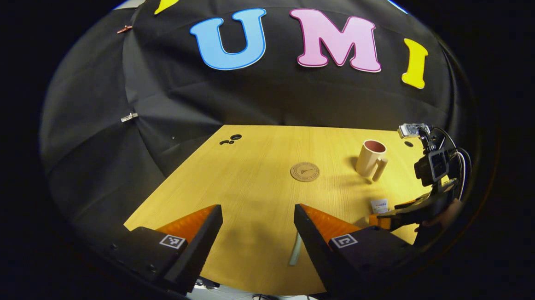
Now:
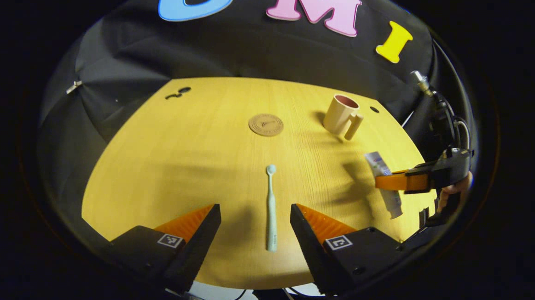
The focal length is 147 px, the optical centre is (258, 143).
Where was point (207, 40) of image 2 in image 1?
[252, 92]
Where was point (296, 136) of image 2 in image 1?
[329, 182]
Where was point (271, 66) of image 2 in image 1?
[311, 114]
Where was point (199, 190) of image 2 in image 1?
[244, 223]
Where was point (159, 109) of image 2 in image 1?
[214, 153]
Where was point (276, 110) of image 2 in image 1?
[315, 158]
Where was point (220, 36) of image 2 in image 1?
[262, 89]
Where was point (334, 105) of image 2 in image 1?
[363, 151]
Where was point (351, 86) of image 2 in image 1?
[385, 123]
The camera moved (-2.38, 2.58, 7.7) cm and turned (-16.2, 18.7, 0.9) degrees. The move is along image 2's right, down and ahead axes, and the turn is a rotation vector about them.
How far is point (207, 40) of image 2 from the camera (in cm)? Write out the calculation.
Match in image 1: (252, 92)
Lens distortion: too large to triangulate
Depth by eye ≈ 38.9 cm
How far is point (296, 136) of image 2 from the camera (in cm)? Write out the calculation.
Match in image 1: (329, 182)
Lens distortion: too large to triangulate
Depth by eye ≈ 34.6 cm
